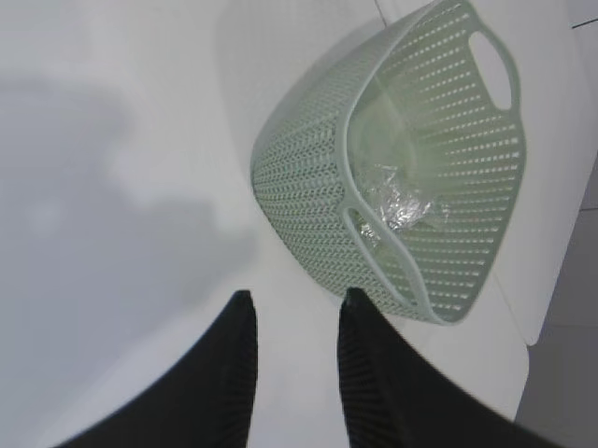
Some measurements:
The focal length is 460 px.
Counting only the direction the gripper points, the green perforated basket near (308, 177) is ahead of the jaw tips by 116 mm.
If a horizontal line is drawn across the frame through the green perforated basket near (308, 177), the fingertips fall below it.
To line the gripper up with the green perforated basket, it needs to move 8 mm right.
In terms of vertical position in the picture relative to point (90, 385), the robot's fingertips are further up.
